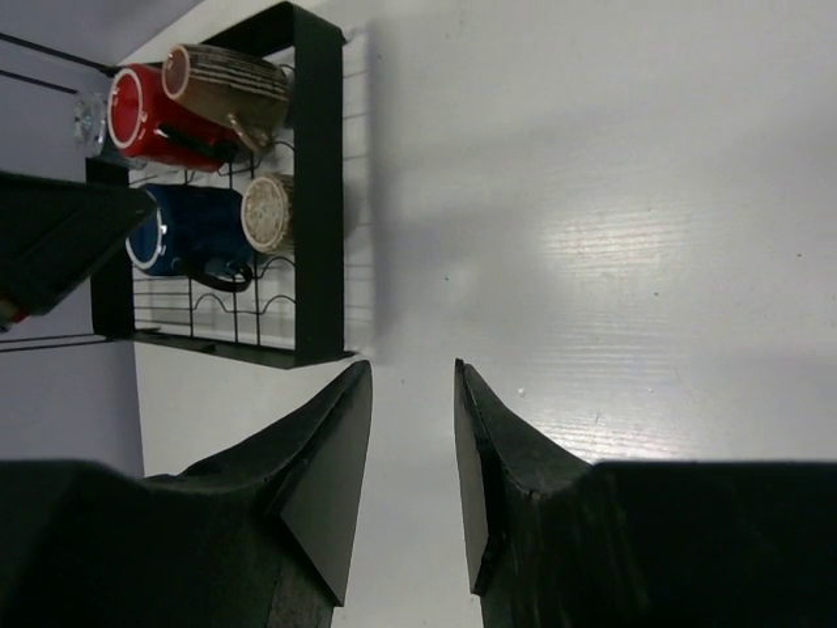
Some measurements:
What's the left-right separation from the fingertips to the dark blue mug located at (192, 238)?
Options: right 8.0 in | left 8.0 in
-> left 8.0 in
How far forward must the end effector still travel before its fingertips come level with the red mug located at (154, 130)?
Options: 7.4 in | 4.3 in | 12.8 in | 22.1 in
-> 12.8 in
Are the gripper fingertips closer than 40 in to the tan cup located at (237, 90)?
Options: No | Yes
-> Yes
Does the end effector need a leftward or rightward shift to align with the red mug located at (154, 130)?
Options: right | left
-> left
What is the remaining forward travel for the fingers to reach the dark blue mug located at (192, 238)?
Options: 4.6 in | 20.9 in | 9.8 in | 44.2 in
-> 9.8 in
